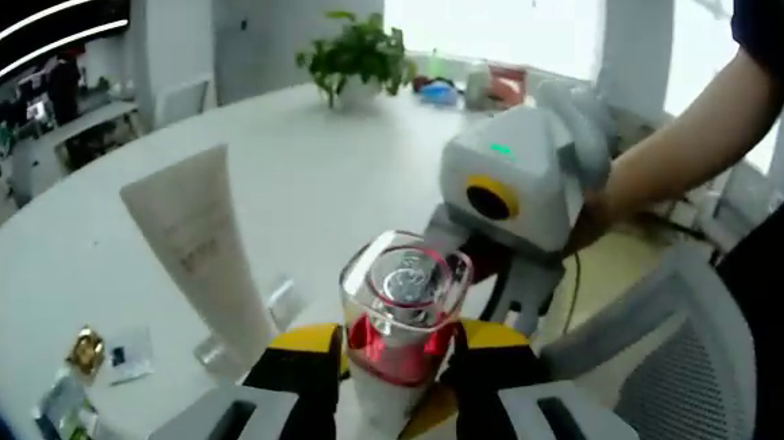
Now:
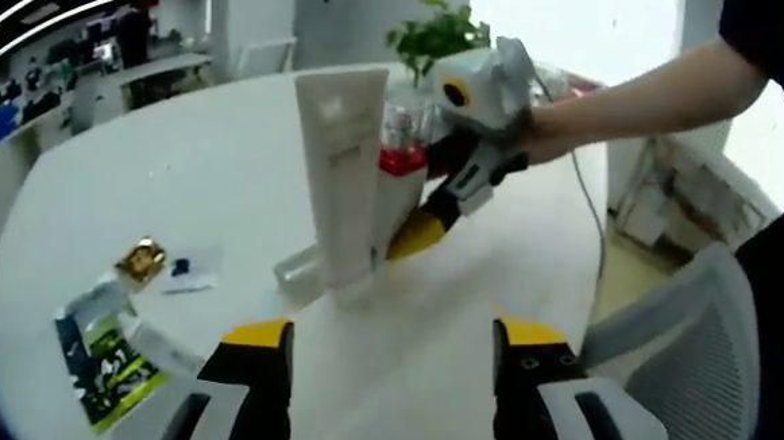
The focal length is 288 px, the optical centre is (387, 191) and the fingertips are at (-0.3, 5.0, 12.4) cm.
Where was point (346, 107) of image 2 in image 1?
[188, 202]
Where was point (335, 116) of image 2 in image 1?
[177, 215]
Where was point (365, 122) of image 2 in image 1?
[214, 210]
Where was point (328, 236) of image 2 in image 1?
[219, 328]
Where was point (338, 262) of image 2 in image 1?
[240, 347]
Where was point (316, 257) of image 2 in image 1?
[221, 342]
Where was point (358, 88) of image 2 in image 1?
[195, 177]
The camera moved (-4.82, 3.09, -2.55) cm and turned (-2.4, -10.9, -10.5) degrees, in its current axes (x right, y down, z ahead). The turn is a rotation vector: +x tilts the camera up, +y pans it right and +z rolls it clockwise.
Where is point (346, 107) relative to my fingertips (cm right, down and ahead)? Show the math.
Match in image 1: (188, 202)
Lens distortion: too large to triangulate
Depth by eye ≈ 15.1 cm
Right of the camera ≈ -2.3 cm
Down from the camera ≈ -4.6 cm
From the fingertips = (right, down, depth) - fingertips = (-2.3, -4.6, 15.1) - (-0.3, 5.0, 12.4) = (-2.0, -9.6, 2.7) cm
Between the fingers? no
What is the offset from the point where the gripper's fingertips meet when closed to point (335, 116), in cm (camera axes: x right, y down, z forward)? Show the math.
Match in image 1: (177, 215)
Lens distortion: too large to triangulate
Depth by eye ≈ 14.8 cm
Right of the camera ≈ -2.8 cm
Down from the camera ≈ -4.0 cm
From the fingertips = (right, down, depth) - fingertips = (-2.8, -4.0, 14.8) - (-0.3, 5.0, 12.4) = (-2.5, -9.0, 2.4) cm
Between the fingers? no
